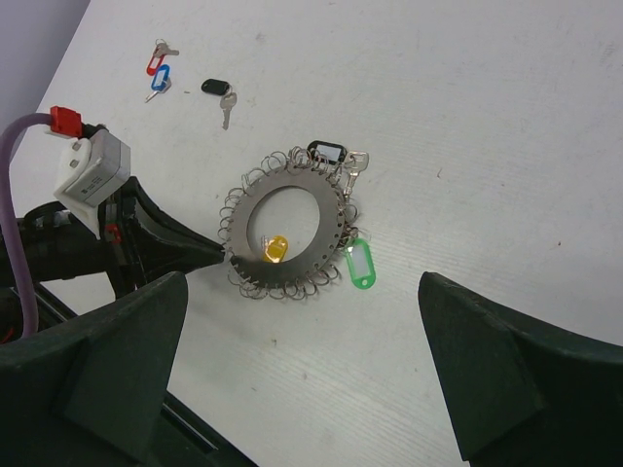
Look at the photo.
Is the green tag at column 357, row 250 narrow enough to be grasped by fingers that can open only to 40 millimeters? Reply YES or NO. YES
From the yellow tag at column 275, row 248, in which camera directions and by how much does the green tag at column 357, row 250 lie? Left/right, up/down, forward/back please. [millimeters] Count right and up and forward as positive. 80, 0, -38
